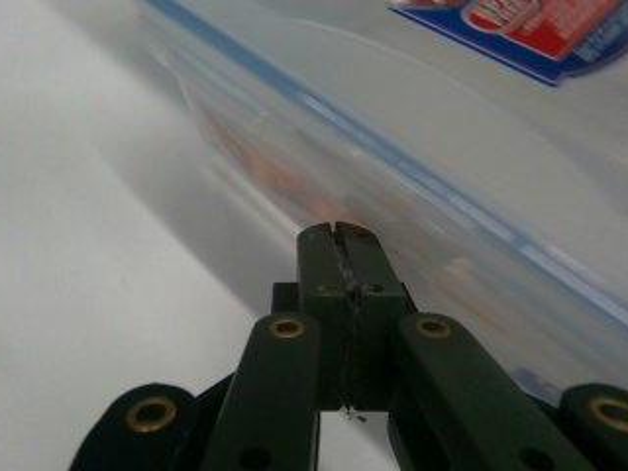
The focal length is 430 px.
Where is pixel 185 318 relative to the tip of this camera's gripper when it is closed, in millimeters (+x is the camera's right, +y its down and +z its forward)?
(-50, 23, 36)

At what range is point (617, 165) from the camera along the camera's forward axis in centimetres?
18.1

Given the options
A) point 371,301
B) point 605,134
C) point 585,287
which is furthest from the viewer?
point 605,134

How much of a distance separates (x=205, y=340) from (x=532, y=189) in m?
0.140

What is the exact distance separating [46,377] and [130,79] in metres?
0.148

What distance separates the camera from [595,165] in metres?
0.182

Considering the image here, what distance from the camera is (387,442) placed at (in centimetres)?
12.5

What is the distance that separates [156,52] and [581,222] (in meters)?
0.208

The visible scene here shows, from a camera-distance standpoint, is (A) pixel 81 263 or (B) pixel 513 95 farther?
(B) pixel 513 95

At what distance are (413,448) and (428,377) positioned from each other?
0.015 metres

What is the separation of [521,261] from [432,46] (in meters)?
0.123

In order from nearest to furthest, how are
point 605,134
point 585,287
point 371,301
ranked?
point 371,301 < point 585,287 < point 605,134

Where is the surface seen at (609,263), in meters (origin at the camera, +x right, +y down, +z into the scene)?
(0.102, 0.010, 0.151)

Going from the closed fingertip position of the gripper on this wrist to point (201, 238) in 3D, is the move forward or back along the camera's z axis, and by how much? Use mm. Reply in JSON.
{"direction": "forward", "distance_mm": 53}

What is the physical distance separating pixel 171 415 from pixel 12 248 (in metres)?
0.147

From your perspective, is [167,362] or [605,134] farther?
[605,134]

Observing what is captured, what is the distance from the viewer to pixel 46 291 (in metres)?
0.153

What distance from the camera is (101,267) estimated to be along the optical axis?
0.158 meters

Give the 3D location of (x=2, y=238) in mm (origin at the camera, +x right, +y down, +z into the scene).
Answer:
(-124, 1, 164)

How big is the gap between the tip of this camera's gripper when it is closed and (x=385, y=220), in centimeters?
3.9

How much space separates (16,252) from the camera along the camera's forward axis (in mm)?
161

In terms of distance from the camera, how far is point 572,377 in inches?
5.03

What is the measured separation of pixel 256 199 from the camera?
0.576 feet

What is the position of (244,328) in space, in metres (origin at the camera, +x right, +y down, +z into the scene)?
(-0.024, 0.032, 0.147)

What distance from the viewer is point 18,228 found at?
16.7 centimetres

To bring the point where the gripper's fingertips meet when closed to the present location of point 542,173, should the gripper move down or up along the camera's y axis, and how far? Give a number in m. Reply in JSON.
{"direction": "up", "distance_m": 0.032}
